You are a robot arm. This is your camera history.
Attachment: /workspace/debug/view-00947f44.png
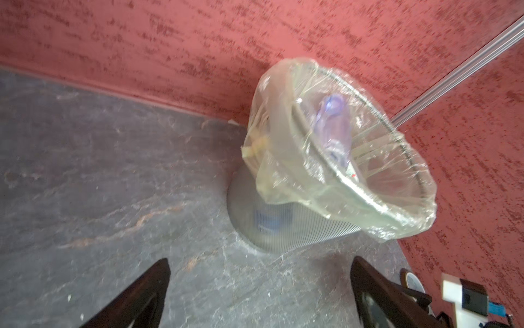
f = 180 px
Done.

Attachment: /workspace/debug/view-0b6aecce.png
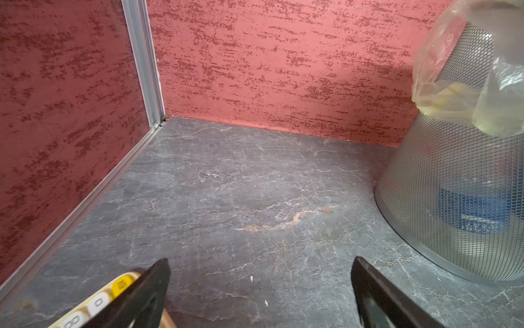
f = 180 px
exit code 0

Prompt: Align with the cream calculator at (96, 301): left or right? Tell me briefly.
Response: Easy: left.

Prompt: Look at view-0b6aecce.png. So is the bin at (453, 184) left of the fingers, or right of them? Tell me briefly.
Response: Hmm, right.

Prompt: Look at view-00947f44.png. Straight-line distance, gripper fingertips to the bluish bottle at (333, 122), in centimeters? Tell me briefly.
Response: approx 27.8 centimetres

